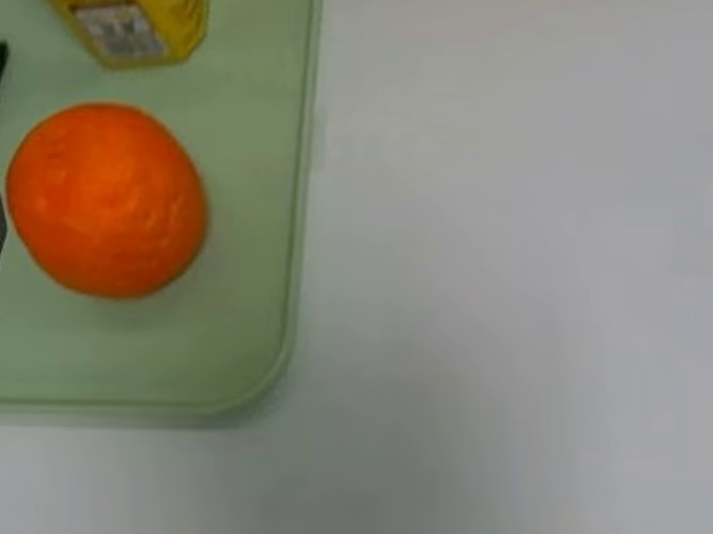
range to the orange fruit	13.9 inches
